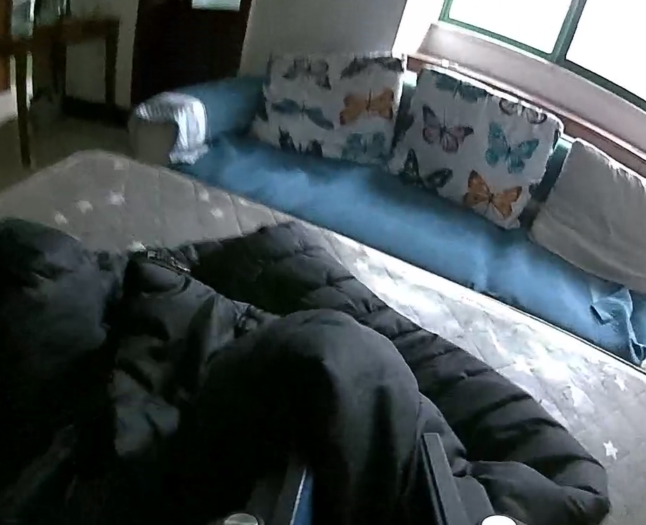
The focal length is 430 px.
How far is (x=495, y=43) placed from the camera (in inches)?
78.36

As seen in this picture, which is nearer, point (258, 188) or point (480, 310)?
point (480, 310)

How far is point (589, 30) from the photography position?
1.751 m

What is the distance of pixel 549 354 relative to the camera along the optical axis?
18.90 inches

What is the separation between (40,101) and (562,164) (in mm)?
3197

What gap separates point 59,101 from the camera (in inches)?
97.77

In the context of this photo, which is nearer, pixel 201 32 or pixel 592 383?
pixel 592 383

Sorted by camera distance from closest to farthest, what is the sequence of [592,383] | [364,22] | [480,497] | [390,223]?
1. [480,497]
2. [592,383]
3. [390,223]
4. [364,22]

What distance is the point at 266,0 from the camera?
6.306 ft

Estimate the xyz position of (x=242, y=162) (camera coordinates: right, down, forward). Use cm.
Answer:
(-32.6, -40.6, 168.9)

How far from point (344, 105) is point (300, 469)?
1928 mm

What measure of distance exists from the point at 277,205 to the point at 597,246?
1236 millimetres

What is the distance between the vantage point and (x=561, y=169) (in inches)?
59.70

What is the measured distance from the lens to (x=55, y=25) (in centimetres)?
199.2

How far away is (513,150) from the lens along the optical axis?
1.600m

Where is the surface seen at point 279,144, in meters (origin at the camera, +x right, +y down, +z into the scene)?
(-0.203, -0.544, 1.926)

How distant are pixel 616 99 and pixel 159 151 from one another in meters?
2.185

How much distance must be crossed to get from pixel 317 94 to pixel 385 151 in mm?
409

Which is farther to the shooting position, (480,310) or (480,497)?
(480,310)

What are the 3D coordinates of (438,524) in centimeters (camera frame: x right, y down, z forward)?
(2.2, 5.1, 7.1)

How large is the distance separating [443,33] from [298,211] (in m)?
1.517

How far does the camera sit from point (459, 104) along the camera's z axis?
1.678 meters

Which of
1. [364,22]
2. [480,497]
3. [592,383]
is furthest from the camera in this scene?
[364,22]
